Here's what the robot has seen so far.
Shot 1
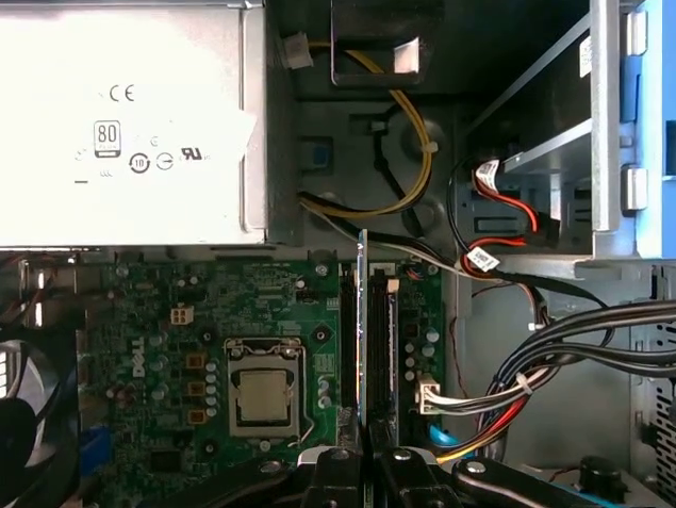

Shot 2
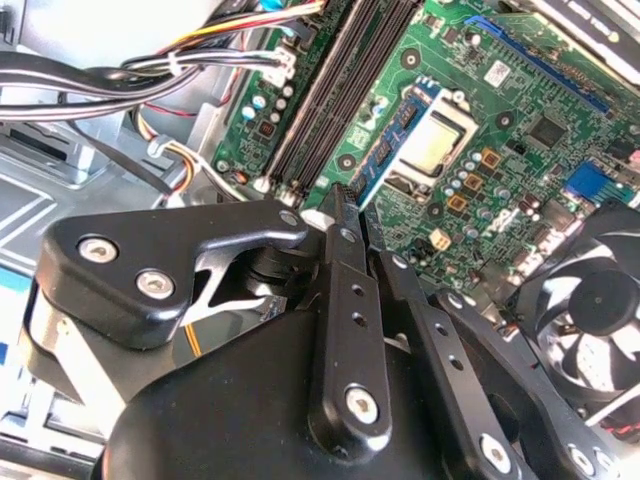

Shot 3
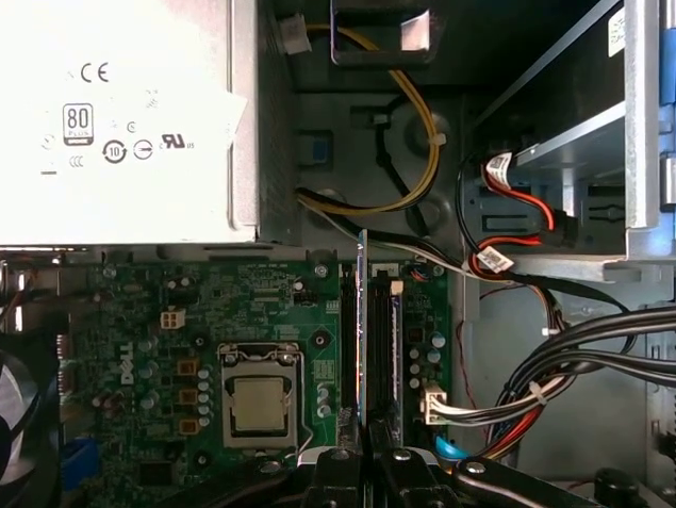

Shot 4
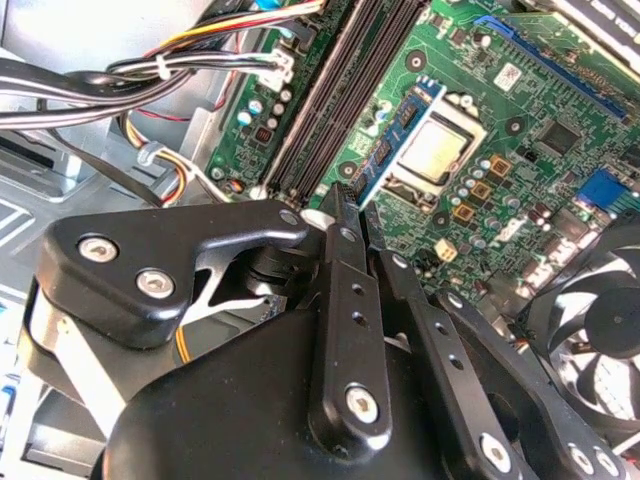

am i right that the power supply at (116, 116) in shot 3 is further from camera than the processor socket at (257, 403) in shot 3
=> No.
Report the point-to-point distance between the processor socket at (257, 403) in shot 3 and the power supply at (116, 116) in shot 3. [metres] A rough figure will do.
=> 0.19
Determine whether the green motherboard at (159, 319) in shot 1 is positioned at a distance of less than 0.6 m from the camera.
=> Yes.
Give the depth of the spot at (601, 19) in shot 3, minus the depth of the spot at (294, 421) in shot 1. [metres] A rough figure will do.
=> -0.14
